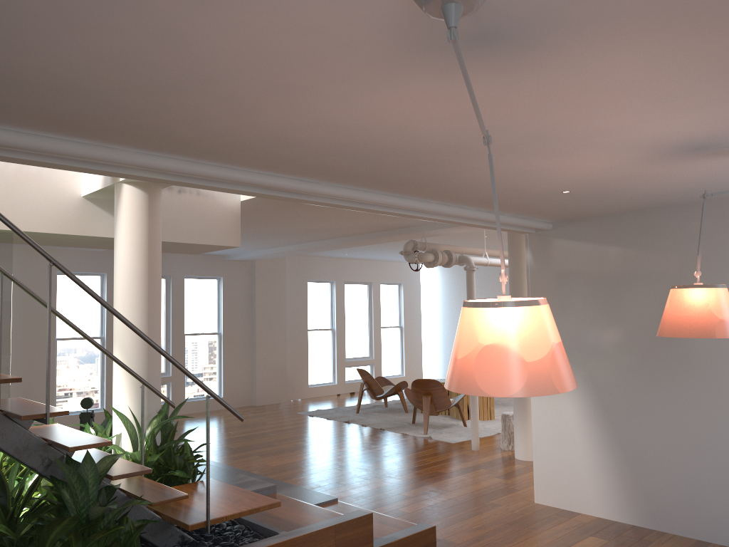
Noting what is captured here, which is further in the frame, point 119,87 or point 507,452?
point 507,452

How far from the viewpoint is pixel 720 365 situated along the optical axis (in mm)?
4313

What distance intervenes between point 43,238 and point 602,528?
489 centimetres

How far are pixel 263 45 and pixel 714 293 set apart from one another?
7.27ft

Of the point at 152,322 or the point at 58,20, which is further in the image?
the point at 152,322

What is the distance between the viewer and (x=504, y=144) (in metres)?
2.83

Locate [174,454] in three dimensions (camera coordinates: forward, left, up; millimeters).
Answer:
(4568, 1373, -1306)

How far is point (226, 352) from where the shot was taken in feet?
36.8

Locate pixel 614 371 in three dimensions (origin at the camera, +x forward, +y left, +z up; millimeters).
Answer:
(4851, -1917, -752)

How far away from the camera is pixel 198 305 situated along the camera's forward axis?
11036 mm

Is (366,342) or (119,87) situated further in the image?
(366,342)

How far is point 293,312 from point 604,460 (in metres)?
8.12

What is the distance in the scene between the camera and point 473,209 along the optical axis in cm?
456

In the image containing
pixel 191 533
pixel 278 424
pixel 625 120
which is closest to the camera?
pixel 625 120

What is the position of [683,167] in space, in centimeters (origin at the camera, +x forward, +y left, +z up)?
(334, -169, 56)

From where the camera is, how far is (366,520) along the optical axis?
12.7 ft

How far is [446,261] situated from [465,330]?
5817 millimetres

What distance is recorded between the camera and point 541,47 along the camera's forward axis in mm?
1804

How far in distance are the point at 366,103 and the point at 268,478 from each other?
4296mm

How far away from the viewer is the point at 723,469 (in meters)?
4.28

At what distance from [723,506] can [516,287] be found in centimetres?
314

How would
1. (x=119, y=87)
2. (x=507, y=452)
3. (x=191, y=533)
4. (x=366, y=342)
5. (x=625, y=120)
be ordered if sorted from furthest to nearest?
(x=366, y=342) > (x=507, y=452) > (x=191, y=533) > (x=625, y=120) > (x=119, y=87)

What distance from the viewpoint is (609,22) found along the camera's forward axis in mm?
1657
